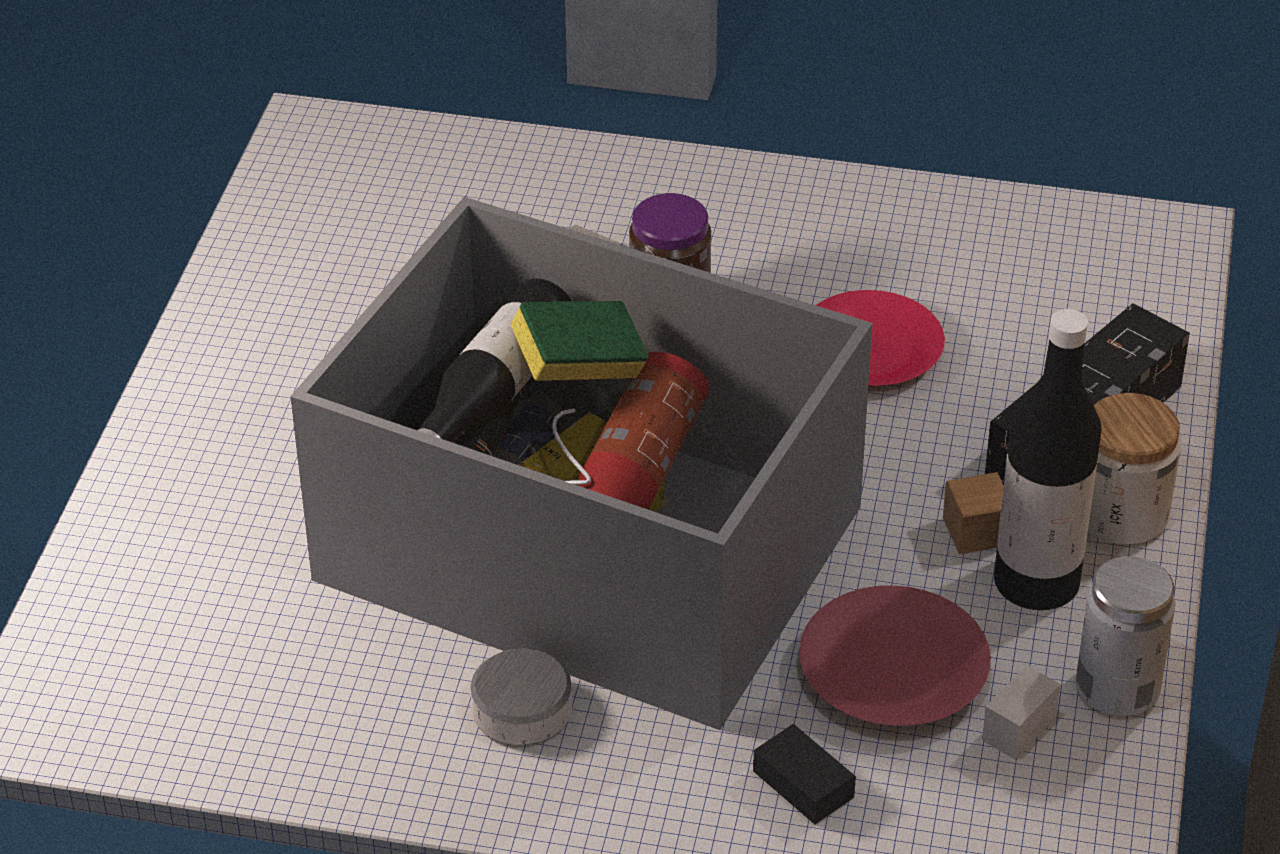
I need to know if the sponge located at <579, 340> is closer than 5 m to the camera. Answer: yes
Let me know the depth of the block located at <973, 511>. In m, please. Round it. Digits only. Answer: 2.6
So which is further, the plate located at <895, 655> or the spot at pixel <774, 13>? Answer: spot at pixel <774, 13>
Find the distance between the jar located at <1125, 636> and the block located at <973, 511>. In m, please. Round it. Digits only. Answer: 0.2
Which one is more in the foreground, the spot at pixel <1215, 492> or the jar located at <1125, 636>? Answer: jar located at <1125, 636>
What is the direct line distance between the plate located at <895, 655> and the sponge located at <579, 340>? In m, please. Round it. Digits only. Answer: 0.4
For the spot at pixel <270, 156> and the spot at pixel <634, 287>, how much farther from the camera is the first? In m, please. Round it. Digits only. Answer: 0.4
Distance of the spot at pixel <348, 293> from the lens? In m, please. Round it. Digits only. Answer: 2.9
